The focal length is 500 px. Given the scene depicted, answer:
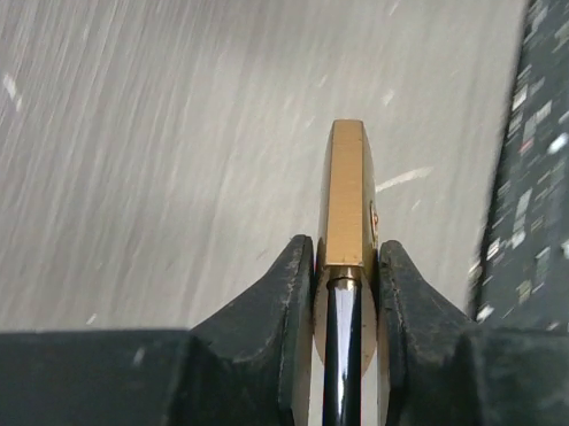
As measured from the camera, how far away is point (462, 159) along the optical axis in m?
0.428

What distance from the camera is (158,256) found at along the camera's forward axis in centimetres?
36.9

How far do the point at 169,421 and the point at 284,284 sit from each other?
0.065 meters

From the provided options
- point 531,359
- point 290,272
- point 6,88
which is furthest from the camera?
point 6,88

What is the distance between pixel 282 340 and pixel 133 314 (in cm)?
29.8

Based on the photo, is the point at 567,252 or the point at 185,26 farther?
the point at 567,252

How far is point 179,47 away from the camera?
0.377m

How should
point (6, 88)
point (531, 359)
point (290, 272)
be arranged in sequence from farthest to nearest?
point (6, 88) → point (290, 272) → point (531, 359)

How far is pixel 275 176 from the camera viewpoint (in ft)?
1.277

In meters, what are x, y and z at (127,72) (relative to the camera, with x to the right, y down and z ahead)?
(-0.111, -0.101, 0.368)

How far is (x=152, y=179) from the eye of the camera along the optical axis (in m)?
0.370

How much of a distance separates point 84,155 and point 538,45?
0.412 m

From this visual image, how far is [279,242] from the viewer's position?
38.9 centimetres

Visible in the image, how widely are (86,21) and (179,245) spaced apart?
171 millimetres

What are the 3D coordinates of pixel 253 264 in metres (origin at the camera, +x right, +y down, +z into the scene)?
(-0.022, 0.039, 0.384)

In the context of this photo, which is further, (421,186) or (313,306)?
(421,186)

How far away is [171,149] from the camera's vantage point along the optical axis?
1.224 feet

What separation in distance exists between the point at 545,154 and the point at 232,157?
0.966 ft

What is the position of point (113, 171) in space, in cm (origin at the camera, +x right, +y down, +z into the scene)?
(-11.8, -2.9, 36.4)

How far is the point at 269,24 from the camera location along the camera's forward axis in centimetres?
39.2

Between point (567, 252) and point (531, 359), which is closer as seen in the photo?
point (531, 359)

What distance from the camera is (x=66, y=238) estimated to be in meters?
0.356

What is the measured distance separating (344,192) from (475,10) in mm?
395
